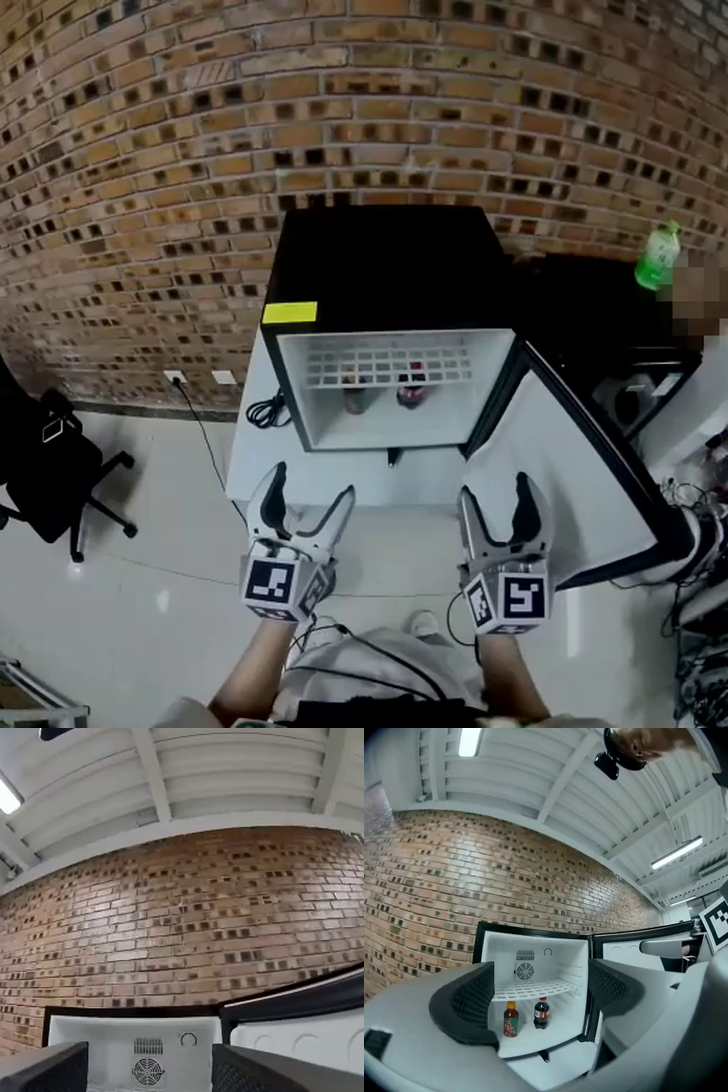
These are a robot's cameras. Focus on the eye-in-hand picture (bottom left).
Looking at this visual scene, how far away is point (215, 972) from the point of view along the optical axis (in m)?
0.784

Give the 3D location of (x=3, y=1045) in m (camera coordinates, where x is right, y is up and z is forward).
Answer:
(-1.192, -0.842, 0.577)

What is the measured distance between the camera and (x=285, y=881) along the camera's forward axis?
105.9cm

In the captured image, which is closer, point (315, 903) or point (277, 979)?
point (277, 979)

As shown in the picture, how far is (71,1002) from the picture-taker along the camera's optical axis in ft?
2.444

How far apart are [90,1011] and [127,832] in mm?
1567

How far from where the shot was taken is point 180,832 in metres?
1.429

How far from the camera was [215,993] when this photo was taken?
72.8cm

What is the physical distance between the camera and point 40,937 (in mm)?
1029

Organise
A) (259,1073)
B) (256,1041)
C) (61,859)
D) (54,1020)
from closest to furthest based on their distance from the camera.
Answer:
1. (259,1073)
2. (256,1041)
3. (54,1020)
4. (61,859)

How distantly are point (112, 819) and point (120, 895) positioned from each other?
1.050 m

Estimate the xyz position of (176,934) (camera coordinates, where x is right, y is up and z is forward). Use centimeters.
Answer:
(-2.9, -12.7, 91.6)

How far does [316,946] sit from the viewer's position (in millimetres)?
811

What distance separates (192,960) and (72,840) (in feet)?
5.982

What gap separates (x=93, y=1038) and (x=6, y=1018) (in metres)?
1.027

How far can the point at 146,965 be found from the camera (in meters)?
0.834

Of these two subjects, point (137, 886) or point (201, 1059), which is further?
point (137, 886)

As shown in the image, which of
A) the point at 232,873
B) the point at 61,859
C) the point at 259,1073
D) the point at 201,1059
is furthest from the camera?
the point at 61,859

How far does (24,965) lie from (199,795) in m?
2.045

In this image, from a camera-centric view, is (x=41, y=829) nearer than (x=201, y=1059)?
No

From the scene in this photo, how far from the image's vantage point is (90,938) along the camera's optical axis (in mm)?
968

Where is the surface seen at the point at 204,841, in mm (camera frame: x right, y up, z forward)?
(170, 509, 1341)

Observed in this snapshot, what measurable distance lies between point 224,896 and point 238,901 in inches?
3.25
